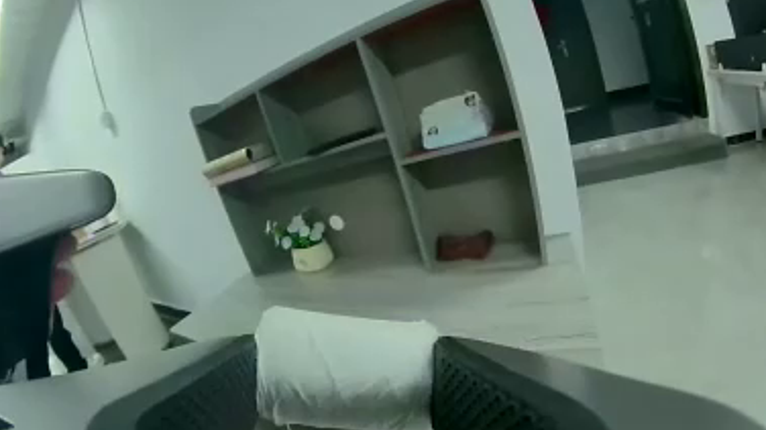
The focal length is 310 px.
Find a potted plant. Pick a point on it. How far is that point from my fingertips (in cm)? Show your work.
Where the fingertips would meet: pixel (335, 326), depth: about 10.7 cm
Potted plant: pixel (304, 231), depth: about 83.4 cm
Ahead = object depth - fingertip depth = 83.4 - 10.7 = 72.7 cm
Right of the fingertips: about -13.0 cm
Down from the fingertips: about 8.2 cm
Total distance = sqrt(ahead^2 + right^2 + down^2) = sqrt(72.7^2 + (-13.0)^2 + 8.2^2) = 74.3 cm
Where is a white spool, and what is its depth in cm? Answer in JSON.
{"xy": [326, 369], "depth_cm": 9.4}
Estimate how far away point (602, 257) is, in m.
1.431
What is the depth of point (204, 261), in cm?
129.7
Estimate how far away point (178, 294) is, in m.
1.558
